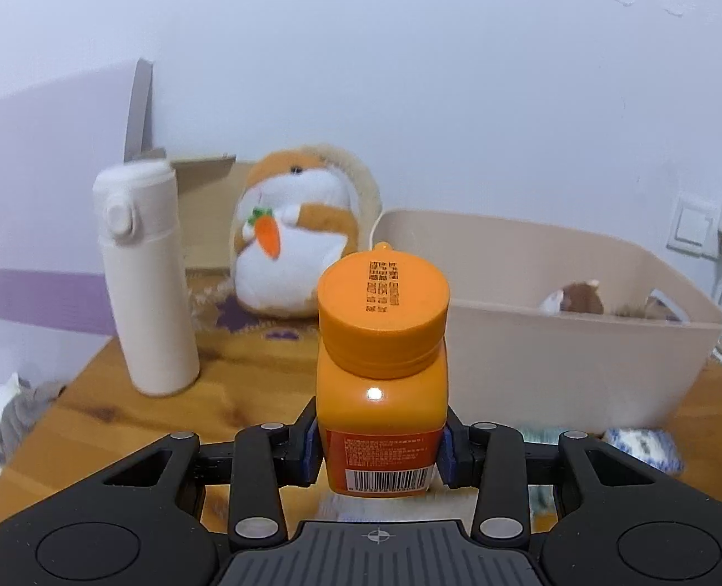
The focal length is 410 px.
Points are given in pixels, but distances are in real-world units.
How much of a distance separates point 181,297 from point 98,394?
0.121 metres

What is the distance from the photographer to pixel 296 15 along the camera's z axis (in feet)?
1.406

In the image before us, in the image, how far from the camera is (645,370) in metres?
0.237

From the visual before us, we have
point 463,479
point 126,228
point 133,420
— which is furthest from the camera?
point 133,420

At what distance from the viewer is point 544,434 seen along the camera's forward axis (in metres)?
0.259

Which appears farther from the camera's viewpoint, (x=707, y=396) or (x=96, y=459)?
(x=707, y=396)

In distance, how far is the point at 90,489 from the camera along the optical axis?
6.2 cm

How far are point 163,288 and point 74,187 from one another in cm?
33.8

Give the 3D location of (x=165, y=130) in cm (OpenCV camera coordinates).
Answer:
(-27.1, -22.6, 49.7)

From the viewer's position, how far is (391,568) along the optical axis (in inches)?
1.99

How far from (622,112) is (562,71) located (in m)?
0.105

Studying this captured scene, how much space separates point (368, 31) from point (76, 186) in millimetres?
428

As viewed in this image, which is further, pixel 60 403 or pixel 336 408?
pixel 60 403

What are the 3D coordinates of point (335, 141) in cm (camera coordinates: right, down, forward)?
(-3.3, -19.2, 50.1)

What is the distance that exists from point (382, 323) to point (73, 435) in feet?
0.974

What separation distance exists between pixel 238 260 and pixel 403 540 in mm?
370

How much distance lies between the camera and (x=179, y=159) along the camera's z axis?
0.461 metres

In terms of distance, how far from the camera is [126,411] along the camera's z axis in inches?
11.26

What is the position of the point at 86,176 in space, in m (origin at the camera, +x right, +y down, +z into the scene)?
(-0.365, -0.158, 0.448)

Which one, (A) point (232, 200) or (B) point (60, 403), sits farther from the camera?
(A) point (232, 200)

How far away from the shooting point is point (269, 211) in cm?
37.4

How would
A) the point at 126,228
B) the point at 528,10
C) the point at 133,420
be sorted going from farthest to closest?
the point at 528,10, the point at 133,420, the point at 126,228

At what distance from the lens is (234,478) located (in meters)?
0.076
